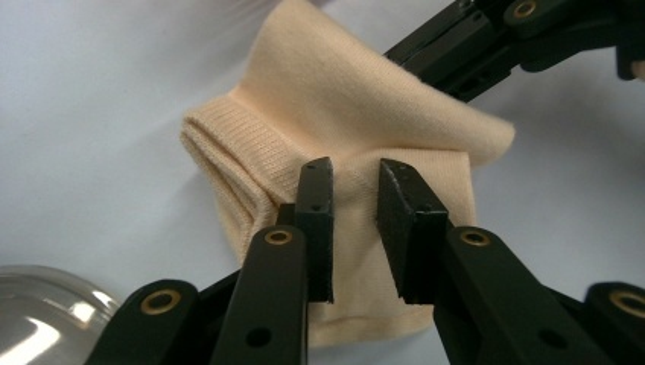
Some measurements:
Is point (622, 19) nearer to the camera than point (273, 318), or the other way round?
A. point (273, 318) B. point (622, 19)
A

Depth to the ribbed cuff near (228, 143), please.
A. 2 cm B. 4 cm C. 9 cm D. 18 cm
C

What is the depth value of point (484, 82)?
A. 18 cm B. 5 cm C. 10 cm
C

What is the true 3D distance from the ribbed cuff near (228, 143) to point (273, 318)?
A. 2 cm B. 9 cm C. 3 cm D. 5 cm
D

